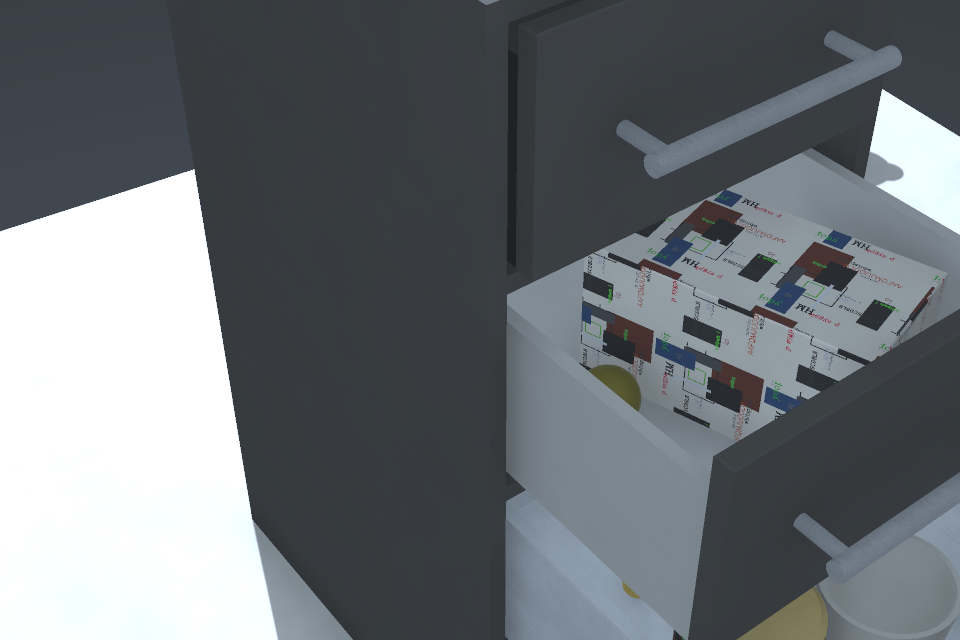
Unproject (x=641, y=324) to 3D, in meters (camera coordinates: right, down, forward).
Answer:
(0.085, 0.002, 0.744)

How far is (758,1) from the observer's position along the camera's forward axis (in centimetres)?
62.8

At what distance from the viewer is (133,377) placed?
1.223 m

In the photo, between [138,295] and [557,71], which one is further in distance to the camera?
[138,295]

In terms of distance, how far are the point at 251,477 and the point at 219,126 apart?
325 millimetres

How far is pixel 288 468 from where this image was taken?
97.2 centimetres

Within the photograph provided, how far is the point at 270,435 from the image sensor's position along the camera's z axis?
0.976m

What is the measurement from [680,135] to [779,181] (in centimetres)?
17.9

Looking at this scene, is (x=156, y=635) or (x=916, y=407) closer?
(x=916, y=407)

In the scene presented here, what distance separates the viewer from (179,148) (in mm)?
3088

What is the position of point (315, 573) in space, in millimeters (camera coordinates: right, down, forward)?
(-118, 183, 1018)

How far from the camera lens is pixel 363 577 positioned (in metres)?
0.934

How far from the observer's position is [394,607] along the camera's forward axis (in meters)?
0.908

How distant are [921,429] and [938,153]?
0.899 metres

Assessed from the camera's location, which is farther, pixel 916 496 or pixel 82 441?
pixel 82 441

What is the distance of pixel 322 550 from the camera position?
98.3cm

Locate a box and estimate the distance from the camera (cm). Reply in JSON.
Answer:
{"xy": [747, 310], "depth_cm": 69.4}

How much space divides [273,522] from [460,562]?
0.987 ft
